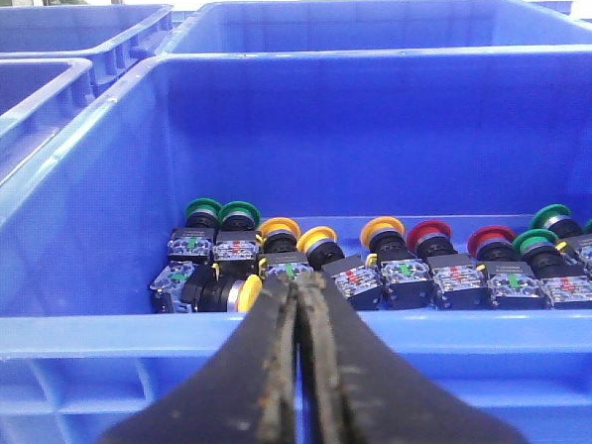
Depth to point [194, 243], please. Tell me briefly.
Along the camera's viewing axis, point [194, 243] is 15.4 inches out.
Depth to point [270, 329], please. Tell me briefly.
Along the camera's viewing axis, point [270, 329] is 3.6 inches out.
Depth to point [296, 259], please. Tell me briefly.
Along the camera's viewing axis, point [296, 259] is 14.9 inches out.
